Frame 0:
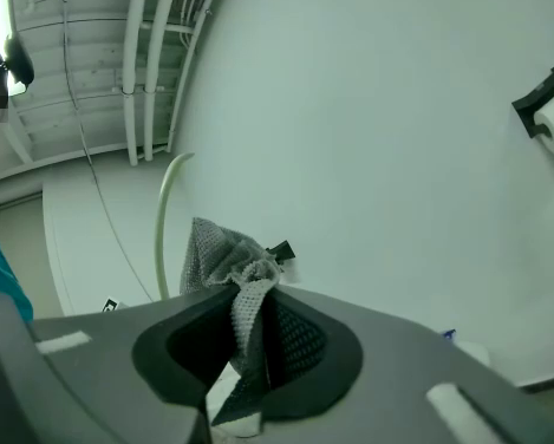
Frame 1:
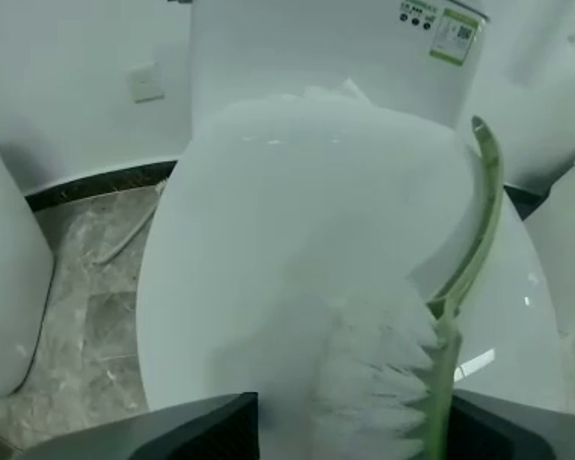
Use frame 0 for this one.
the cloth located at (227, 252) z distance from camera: 11 centimeters
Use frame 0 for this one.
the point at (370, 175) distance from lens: 54 centimeters
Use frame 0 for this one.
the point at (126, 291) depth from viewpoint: 123 centimeters
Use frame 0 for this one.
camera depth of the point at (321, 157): 64 centimeters
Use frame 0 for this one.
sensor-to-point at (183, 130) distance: 137 centimeters
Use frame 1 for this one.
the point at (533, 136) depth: 58 centimeters
